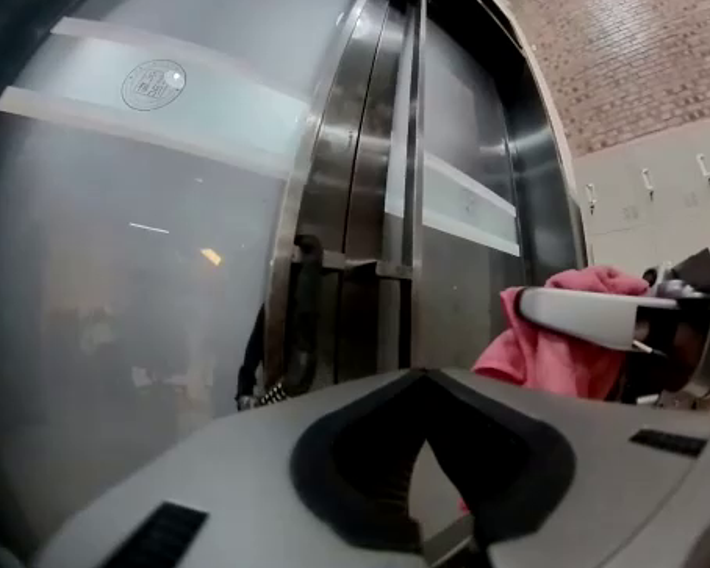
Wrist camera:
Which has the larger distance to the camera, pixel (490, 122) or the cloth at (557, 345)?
Pixel (490, 122).
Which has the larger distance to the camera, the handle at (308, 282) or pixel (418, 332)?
Pixel (418, 332).
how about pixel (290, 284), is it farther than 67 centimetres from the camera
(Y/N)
N.
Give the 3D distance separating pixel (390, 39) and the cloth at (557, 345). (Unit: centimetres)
94.8 centimetres.
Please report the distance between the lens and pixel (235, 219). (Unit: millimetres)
390 millimetres.
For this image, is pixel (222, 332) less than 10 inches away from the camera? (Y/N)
N.
